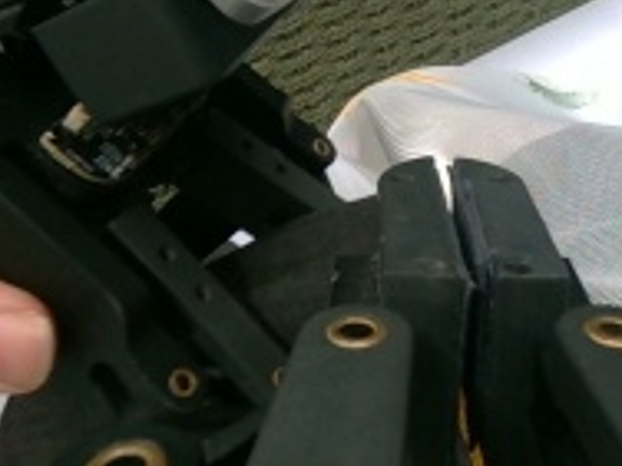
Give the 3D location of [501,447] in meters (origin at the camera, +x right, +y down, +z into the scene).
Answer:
(0.022, 0.024, 0.082)

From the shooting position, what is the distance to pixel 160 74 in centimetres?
11.3

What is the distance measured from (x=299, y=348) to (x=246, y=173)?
0.106 m

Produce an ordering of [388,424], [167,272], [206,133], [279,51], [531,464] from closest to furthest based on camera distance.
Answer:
[388,424], [531,464], [167,272], [206,133], [279,51]

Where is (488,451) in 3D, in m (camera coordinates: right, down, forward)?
(0.020, 0.025, 0.083)

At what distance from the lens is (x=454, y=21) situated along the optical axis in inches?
15.27

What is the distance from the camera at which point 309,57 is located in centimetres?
35.8

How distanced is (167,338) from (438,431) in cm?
6.7

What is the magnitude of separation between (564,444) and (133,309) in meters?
0.080

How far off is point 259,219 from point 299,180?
0.014 meters

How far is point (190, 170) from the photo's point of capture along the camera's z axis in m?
0.171

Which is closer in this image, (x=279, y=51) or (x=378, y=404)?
(x=378, y=404)

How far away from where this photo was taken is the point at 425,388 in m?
0.081

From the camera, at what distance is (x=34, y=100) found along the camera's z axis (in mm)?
128

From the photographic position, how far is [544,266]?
78mm

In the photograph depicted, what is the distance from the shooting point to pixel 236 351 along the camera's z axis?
13.6cm

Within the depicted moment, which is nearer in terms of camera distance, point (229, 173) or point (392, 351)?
point (392, 351)

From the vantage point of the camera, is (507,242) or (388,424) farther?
(507,242)

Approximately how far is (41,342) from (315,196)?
0.249ft

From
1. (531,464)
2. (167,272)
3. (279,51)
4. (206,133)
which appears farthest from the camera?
(279,51)

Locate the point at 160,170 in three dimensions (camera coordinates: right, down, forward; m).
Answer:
(-0.031, -0.013, 0.154)

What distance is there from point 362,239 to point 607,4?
13.59 inches

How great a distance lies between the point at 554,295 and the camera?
77 mm
